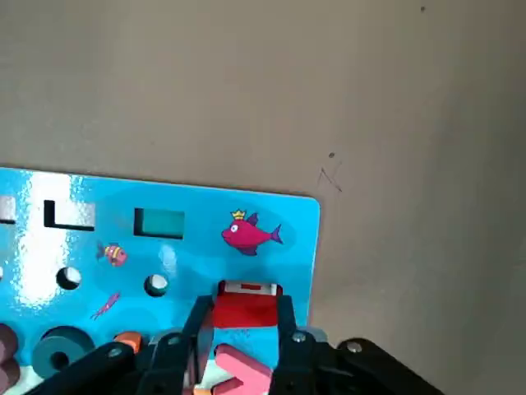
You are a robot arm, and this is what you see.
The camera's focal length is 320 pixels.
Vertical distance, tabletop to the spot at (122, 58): 0.0 inches
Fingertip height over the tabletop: 1.0 inches
